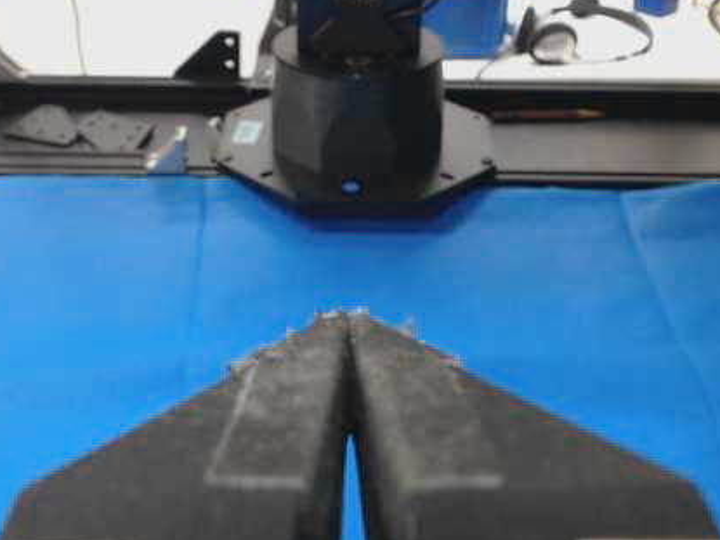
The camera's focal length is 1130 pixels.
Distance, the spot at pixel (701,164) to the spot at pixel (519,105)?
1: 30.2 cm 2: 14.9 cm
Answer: 2
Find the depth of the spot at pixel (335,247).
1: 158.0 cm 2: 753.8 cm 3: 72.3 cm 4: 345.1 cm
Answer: 3
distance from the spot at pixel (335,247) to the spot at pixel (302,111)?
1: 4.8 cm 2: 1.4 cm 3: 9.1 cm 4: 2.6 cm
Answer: 3
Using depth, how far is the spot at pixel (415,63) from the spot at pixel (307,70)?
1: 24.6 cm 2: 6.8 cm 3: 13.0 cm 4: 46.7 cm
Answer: 2
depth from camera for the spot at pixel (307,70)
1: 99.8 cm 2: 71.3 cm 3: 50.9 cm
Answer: 2
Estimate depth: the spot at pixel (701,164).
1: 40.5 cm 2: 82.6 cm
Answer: 2
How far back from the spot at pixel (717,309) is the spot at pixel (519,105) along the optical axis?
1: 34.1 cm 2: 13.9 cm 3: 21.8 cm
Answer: 3
